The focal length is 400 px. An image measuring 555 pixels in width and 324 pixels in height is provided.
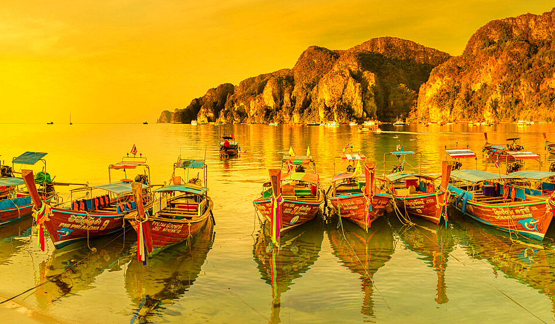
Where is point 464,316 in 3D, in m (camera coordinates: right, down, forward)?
(5.64, 4.65, 12.05)

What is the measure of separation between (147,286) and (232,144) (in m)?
51.0

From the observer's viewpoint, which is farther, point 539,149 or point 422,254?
point 539,149

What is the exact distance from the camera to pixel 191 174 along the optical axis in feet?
136

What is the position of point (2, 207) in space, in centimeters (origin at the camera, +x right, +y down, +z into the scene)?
(-1435, 235, 2125)

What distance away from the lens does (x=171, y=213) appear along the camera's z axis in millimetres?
19104

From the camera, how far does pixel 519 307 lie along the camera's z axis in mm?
12531

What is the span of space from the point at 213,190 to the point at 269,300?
20.2 meters

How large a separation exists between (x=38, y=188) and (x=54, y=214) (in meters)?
11.8

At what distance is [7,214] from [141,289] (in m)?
12.3

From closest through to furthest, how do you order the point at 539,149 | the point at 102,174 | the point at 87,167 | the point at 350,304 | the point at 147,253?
the point at 350,304
the point at 147,253
the point at 102,174
the point at 87,167
the point at 539,149

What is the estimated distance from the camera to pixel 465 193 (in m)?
23.3

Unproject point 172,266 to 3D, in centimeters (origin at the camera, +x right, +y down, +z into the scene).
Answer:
(-417, 414, 1605)

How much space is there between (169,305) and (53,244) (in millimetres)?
8444

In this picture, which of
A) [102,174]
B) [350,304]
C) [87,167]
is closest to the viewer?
[350,304]

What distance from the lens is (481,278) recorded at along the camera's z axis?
14783 mm

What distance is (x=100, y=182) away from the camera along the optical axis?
37.1 meters

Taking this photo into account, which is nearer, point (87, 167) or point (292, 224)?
point (292, 224)

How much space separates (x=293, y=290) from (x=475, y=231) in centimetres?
1192

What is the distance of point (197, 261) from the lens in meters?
16.7

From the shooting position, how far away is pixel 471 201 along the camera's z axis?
72.7ft

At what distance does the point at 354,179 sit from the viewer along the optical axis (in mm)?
27221

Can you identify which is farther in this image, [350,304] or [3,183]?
[3,183]
